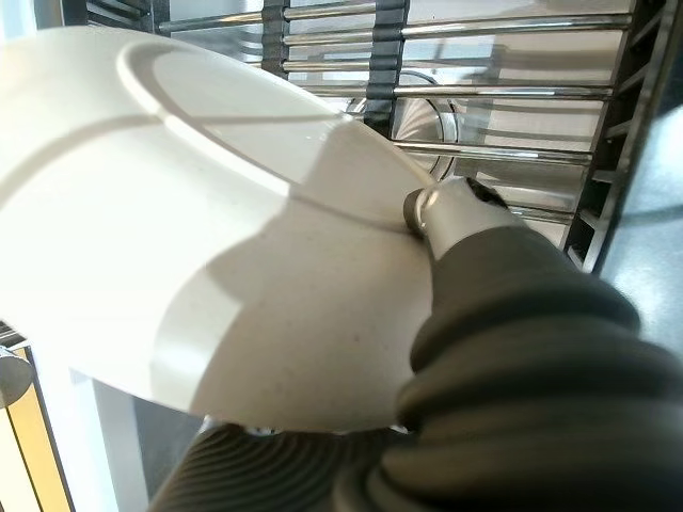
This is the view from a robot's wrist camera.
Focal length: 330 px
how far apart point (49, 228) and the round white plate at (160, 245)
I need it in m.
Around 0.024 metres.
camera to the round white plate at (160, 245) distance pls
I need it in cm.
Around 7.5 centimetres.
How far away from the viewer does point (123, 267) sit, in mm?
Around 73 millimetres.
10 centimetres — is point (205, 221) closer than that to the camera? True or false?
True.
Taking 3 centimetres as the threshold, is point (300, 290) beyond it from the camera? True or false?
True.
